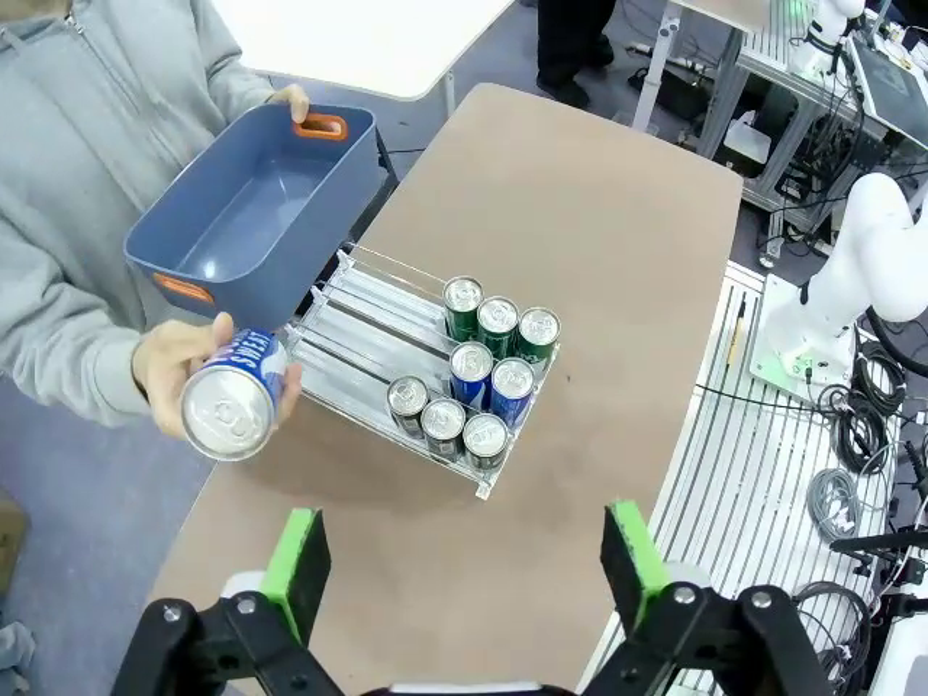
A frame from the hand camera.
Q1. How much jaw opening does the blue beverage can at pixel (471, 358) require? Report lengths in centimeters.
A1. 4.4 cm

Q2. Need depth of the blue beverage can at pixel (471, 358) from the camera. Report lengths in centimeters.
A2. 61.5 cm

